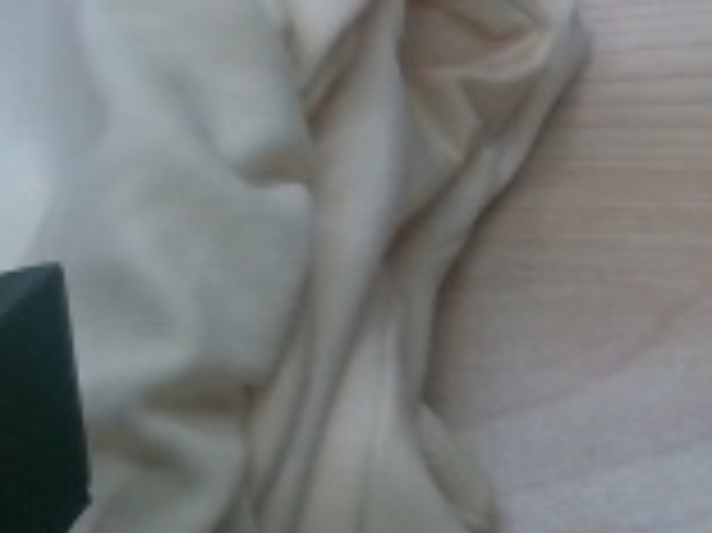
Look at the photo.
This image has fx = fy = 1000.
Query: Pixel (259, 296) — depth?
(a) 10 inches (b) 6 inches (c) 14 inches (d) 4 inches
Result: d
Query: The cloth at (130, 209) — depth?
(a) 19 inches (b) 9 inches (c) 4 inches (d) 2 inches
Result: c
Query: Pixel (480, 241) — depth?
(a) 4 inches (b) 7 inches
Result: b
Query: Pixel (259, 6) — depth?
(a) 13 inches (b) 5 inches (c) 3 inches (d) 8 inches
Result: b
Query: Pixel (195, 305) — depth?
Result: 4 inches
Query: Pixel (282, 323) — depth?
(a) 2 inches (b) 4 inches
Result: b
